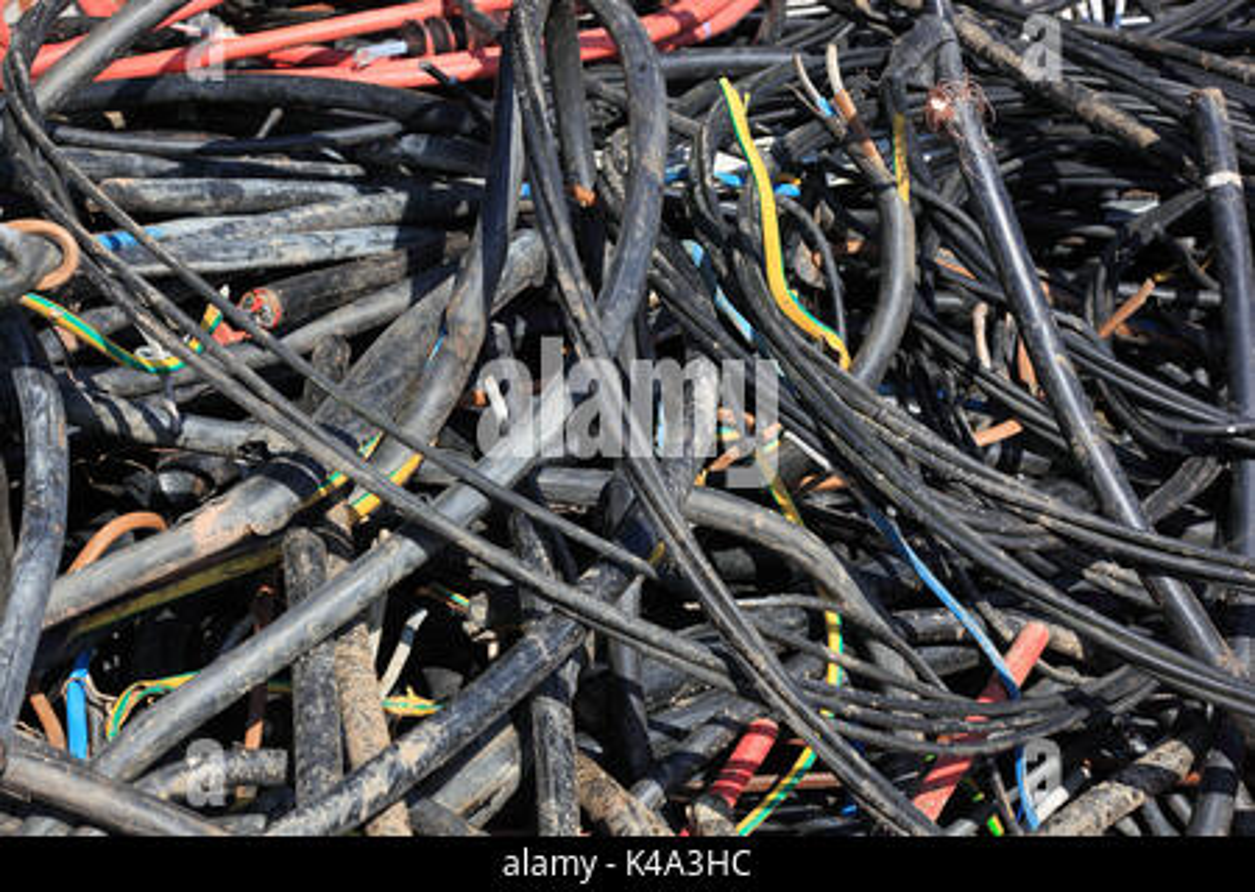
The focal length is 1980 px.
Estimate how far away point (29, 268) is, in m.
1.588
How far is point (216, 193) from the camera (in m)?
1.973
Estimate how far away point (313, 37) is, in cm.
216.1
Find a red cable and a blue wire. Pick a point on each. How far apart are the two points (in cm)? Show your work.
Red cable: pixel (991, 695), depth ≈ 180.9 cm
Blue wire: pixel (974, 634), depth ≈ 179.7 cm
Offset across the image ≈ 6.0 cm
Depth offset = 180.9 - 179.7 = 1.2 cm
Straight-line distance = √(offset across the image² + depth offset²) = √(6.0² + 1.2²) = 6.1 cm
